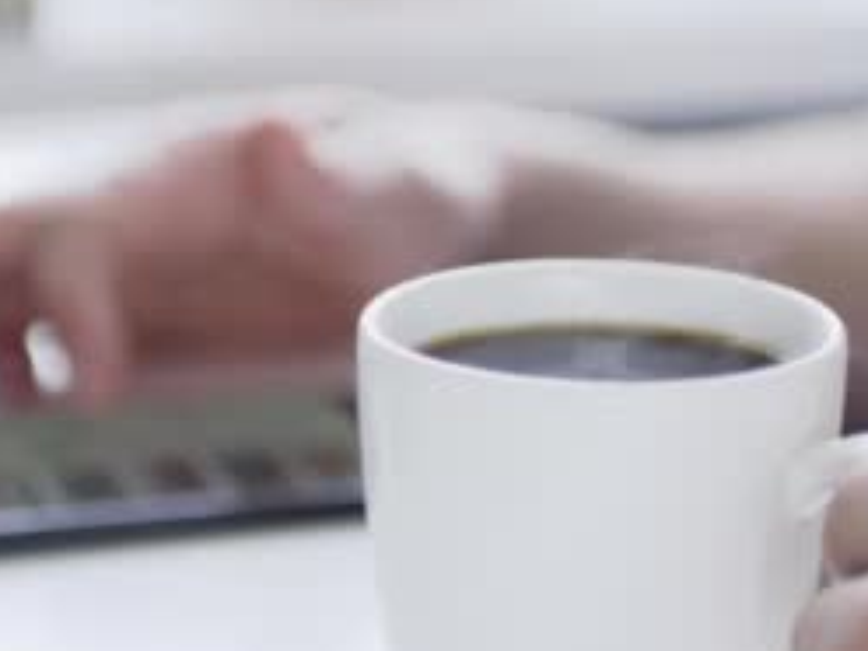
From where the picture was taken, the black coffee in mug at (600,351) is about 66 cm away.
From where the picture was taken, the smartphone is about 81 cm away.
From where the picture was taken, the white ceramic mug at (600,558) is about 62 cm away.
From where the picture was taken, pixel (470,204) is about 91 cm away.
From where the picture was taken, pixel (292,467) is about 82 cm away.
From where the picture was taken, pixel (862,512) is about 61 cm away.
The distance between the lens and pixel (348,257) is 88 cm.
